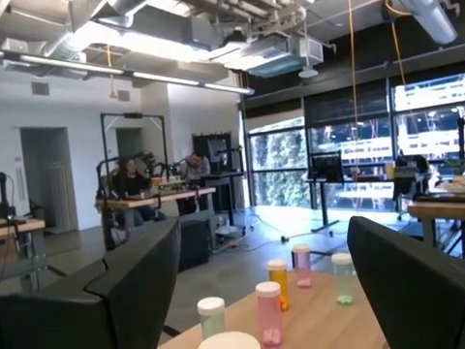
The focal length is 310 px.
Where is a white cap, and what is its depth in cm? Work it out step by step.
Pixel: (210, 305)
Edge pixels: (198, 306), (224, 306)
Size in the image = 224 - 198 = 26 px
Real size ≈ 2.6 cm
Distance from the camera = focal length × real size / size in the image = 310 × 2.6 / 26 = 31.0 cm
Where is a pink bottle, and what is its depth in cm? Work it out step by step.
Pixel: (266, 289)
Edge pixels: (257, 315), (281, 313)
Size in the image = √((281 - 257)² + (315 - 313)²) = 24 px
Real size ≈ 2.6 cm
Distance from the camera = focal length × real size / size in the image = 310 × 2.6 / 24 = 33.6 cm
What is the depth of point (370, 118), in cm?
431.0
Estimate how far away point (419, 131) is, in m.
3.924
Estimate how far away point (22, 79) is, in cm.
472.6
